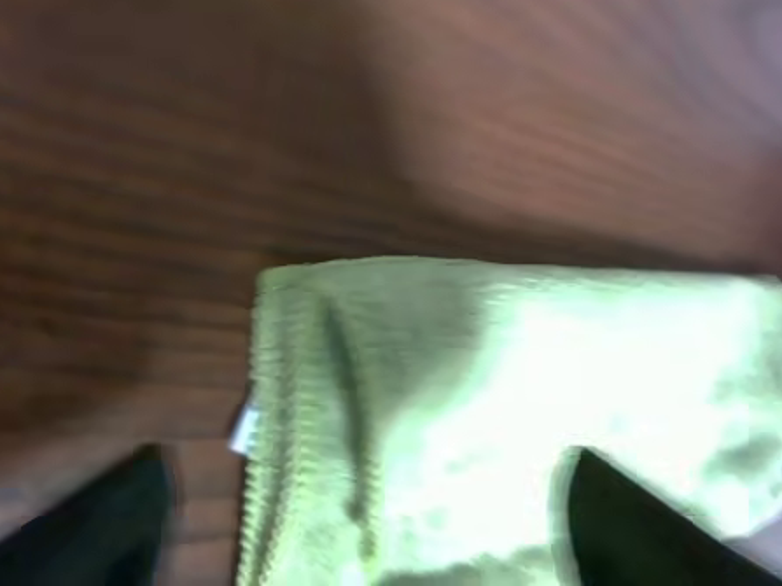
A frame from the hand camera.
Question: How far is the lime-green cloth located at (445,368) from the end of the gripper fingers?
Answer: 0.044 meters

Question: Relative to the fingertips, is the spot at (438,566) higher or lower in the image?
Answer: lower

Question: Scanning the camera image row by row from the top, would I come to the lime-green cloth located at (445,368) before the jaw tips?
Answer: yes

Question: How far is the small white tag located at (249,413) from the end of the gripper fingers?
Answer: 0.039 meters

